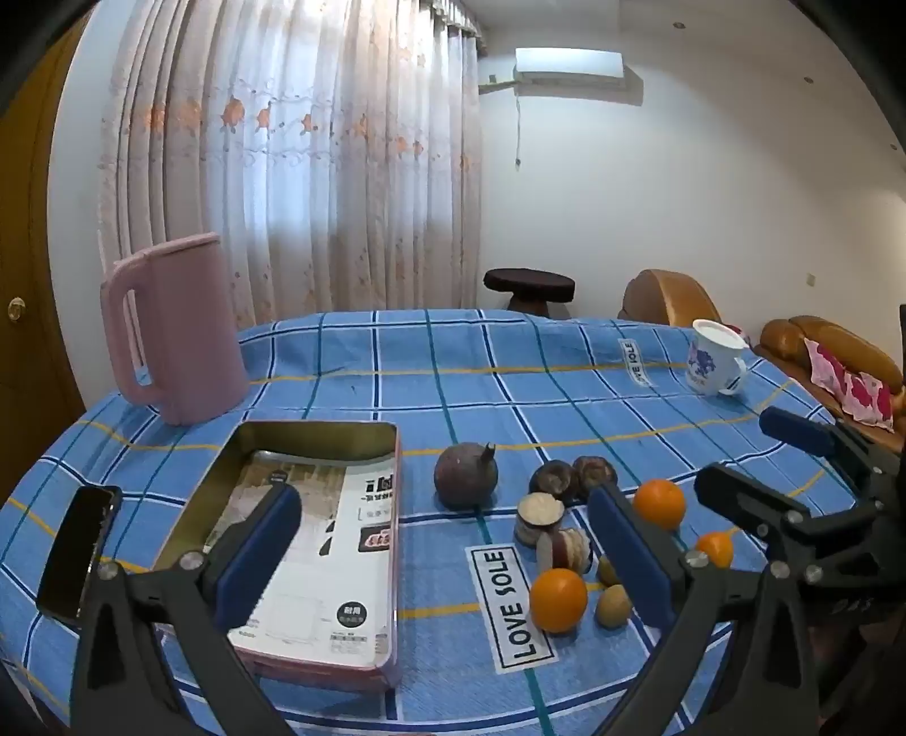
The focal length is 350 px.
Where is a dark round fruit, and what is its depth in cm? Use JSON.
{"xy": [467, 466], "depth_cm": 24.5}
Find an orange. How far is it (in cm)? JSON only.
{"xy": [558, 596], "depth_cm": 15.7}
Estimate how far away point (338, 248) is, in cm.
133.8
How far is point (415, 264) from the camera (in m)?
1.871
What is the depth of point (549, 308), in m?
2.297
